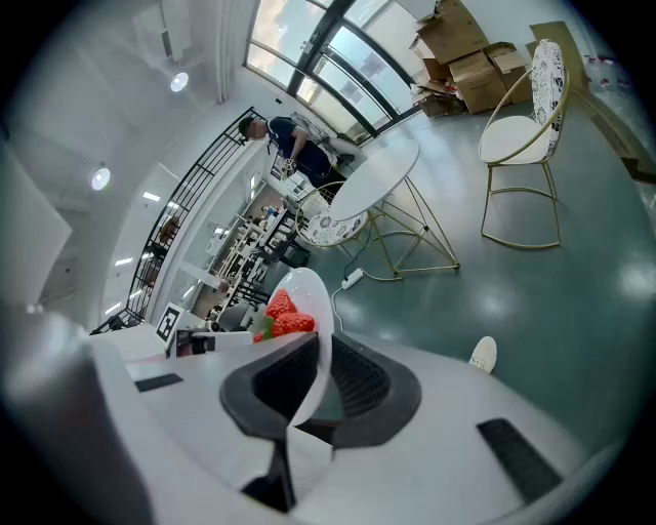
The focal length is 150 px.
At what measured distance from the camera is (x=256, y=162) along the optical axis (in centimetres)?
490.4

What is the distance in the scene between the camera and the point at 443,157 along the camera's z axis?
3.971ft

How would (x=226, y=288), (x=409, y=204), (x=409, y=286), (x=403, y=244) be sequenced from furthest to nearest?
(x=226, y=288), (x=409, y=204), (x=403, y=244), (x=409, y=286)

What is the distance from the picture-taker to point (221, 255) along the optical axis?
4.390 meters

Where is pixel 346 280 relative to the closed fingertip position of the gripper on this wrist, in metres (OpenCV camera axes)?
(0.185, 0.136, 1.286)

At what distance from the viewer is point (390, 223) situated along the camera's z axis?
1376mm

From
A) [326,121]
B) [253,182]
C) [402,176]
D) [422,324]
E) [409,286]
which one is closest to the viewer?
[402,176]

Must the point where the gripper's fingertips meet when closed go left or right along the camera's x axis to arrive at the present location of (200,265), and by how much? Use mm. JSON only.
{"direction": "left", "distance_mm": 3982}

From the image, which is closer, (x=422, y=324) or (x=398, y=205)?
(x=422, y=324)

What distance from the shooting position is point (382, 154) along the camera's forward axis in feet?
2.119

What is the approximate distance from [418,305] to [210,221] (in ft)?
17.919

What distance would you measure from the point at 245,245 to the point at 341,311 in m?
4.186

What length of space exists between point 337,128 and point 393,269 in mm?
4722

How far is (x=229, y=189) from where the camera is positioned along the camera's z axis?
4246 mm

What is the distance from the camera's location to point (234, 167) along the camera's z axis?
378.3 centimetres

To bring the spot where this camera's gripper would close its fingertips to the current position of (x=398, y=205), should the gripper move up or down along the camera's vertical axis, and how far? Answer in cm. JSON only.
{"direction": "up", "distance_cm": 59.1}

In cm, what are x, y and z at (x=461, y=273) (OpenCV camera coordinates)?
(73.3, 7.4, 68.8)

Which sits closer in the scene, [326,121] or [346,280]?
[346,280]

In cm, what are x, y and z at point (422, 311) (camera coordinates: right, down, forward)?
(53.5, 28.9, 76.5)

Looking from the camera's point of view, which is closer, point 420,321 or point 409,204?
point 420,321

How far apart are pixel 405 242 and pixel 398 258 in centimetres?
14.9

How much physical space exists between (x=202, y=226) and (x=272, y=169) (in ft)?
12.712

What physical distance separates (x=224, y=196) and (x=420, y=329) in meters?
5.777

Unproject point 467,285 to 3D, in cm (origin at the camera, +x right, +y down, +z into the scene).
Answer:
(72.7, 13.4, 63.4)

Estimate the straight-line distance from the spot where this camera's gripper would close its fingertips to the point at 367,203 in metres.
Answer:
0.487

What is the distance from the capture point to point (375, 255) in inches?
51.41

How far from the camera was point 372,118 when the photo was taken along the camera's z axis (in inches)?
115.82
